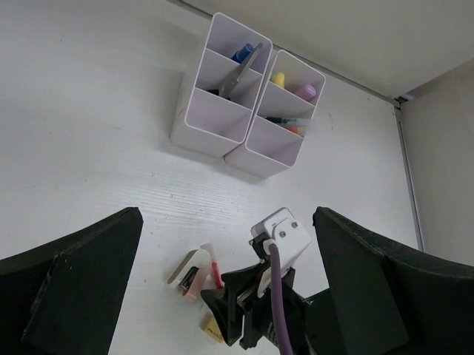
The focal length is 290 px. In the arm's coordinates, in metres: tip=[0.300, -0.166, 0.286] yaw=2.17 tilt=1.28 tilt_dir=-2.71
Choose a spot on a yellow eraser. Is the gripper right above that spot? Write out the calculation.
Yellow eraser: at (209, 327)
Spot straight below the gripper: (131, 258)
Error right in the picture ≈ 0.111 m
Error up in the picture ≈ -0.088 m
Picture right, in the arm's axes = (cos(yaw), sin(yaw)) = (cos(2.17), sin(2.17)) = (-0.564, 0.826)
Picture up, in the arm's axes = (-sin(yaw), cos(yaw)) = (-0.826, -0.564)
Move = error right * picture right + error up * picture up = 0.111 * (-0.564, 0.826) + (-0.088) * (-0.826, -0.564) = (0.010, 0.141) m
Goal = tip + move = (0.300, -0.166) + (0.010, 0.141) = (0.310, -0.025) m
Length of the move = sqrt(0.010^2 + 0.141^2) = 0.141 m
Lined up (within 0.02 m)? 0.141 >= 0.02, so no
